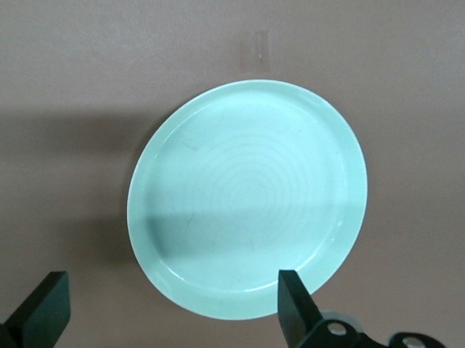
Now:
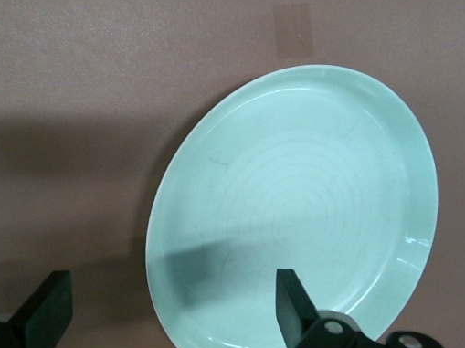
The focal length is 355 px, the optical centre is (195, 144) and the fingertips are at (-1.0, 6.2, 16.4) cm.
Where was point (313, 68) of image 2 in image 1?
[267, 82]
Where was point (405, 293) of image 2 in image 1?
[336, 264]
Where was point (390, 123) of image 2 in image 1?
[331, 129]
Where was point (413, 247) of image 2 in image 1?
[346, 230]
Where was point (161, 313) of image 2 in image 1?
[141, 260]
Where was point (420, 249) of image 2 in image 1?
[352, 231]
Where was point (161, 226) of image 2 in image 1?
[140, 192]
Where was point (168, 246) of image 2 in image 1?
[146, 208]
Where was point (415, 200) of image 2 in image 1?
[350, 191]
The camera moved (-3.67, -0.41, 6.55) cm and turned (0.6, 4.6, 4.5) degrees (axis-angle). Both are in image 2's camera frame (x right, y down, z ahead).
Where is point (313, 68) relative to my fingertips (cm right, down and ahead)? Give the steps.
In image 1: (267, 82)
Lens distortion: small
With the camera's turn undone = (267, 82) rotated by (-0.6, -4.6, -4.5) degrees = (233, 82)
Parallax in x = 233 − 313 = -80 px
Pixels from centre = 233 − 195 = 38 px
Depth = (focal length × move right − pixels from centre × move ahead) ÷ parallax = (355 × (-3.67) − 38 × 6.55) ÷ (-80) = (-1302.85 − 248.9) ÷ (-80) = -1551.75 ÷ (-80) = 19.4 cm
Right of the camera = (x − centre x) × depth ÷ focal length = (313 − 195) × 19.4 ÷ 355 = 6.4 cm
Down from the camera = (y − centre y) × depth ÷ focal length = (68 − 144) × 19.4 ÷ 355 = -4.2 cm
Offset = (right, down, depth) − fingertips = (6.4, -4.2, 19.4) − (-1.0, 6.2, 16.4) = (7.4, -10.4, 3.0) cm
Would the fingertips close on that exact spot? no
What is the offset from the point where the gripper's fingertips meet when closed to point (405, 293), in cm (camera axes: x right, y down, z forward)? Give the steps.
In image 1: (336, 264)
Lens distortion: small
With the camera's turn undone = (336, 264) rotated by (-0.6, -4.6, -4.5) degrees = (313, 255)
Parallax in x = 313 − 405 = -92 px
Pixels from centre = 313 − 195 = 118 px
Depth = (focal length × move right − pixels from centre × move ahead) ÷ parallax = (355 × (-3.67) − 118 × 6.55) ÷ (-92) = (-1302.85 − 772.9) ÷ (-92) = -2075.75 ÷ (-92) = 22.6 cm
Right of the camera ≈ 13.5 cm
Down from the camera ≈ 9.6 cm
Offset = (right, down, depth) − fingertips = (13.5, 9.6, 22.6) − (-1.0, 6.2, 16.4) = (14.5, 3.4, 6.2) cm
Would the fingertips close on that exact spot? no
